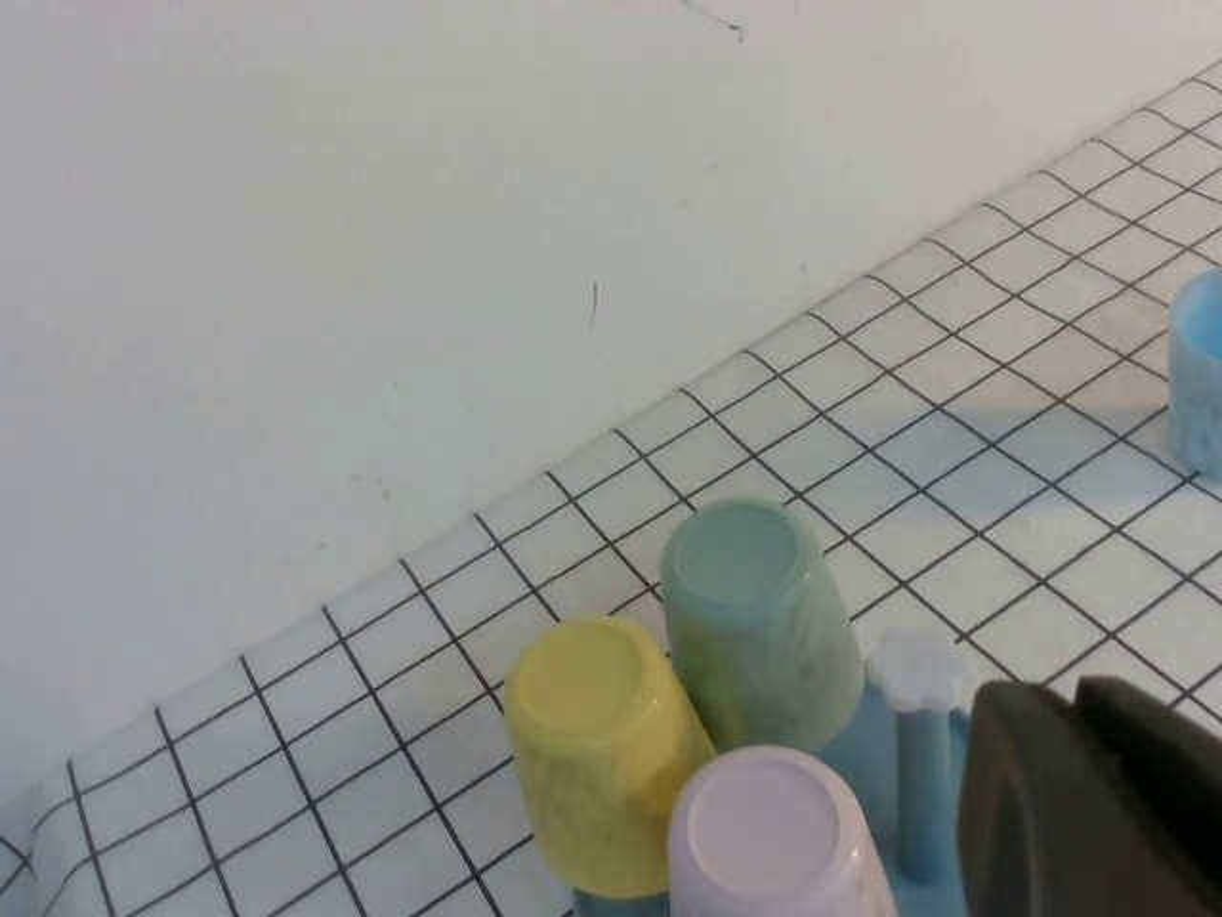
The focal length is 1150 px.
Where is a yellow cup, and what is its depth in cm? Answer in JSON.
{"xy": [608, 740], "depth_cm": 39.2}
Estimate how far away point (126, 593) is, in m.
0.57
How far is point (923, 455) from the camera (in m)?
0.64
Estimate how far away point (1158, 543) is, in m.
0.57
